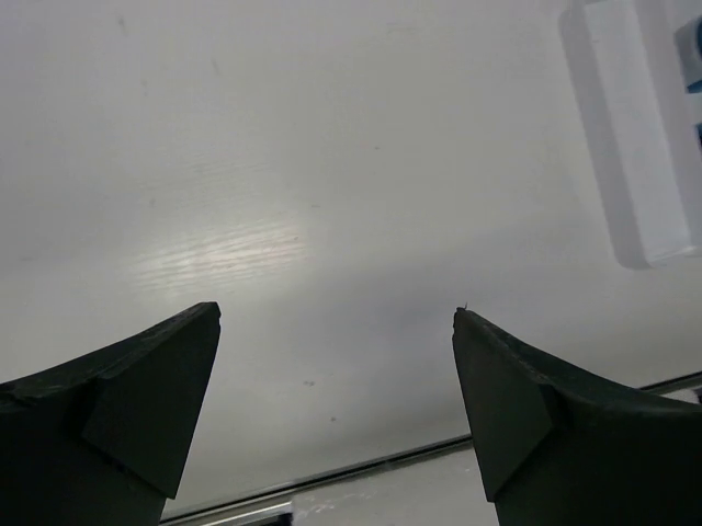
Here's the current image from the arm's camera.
Q: I'm checking: the spot at column 648, row 298 further than 8 inches from the camera? Write 1 for yes and 0 for no.
A: 1
Q: Which is the more faraway one, the spot at column 574, row 509 or the spot at column 350, row 83?
A: spot at column 350, row 83
Q: Is it the spot at column 122, row 431 or the spot at column 670, row 204 that's farther from the camera?
A: spot at column 670, row 204
Q: From this vantage point, how far off is the spot at column 664, row 193, in inches? Just the number.
A: 16.5
Q: Please tell me the depth of the spot at column 394, row 351 as seen from the camera. In inches, please. Just the number.
A: 15.6
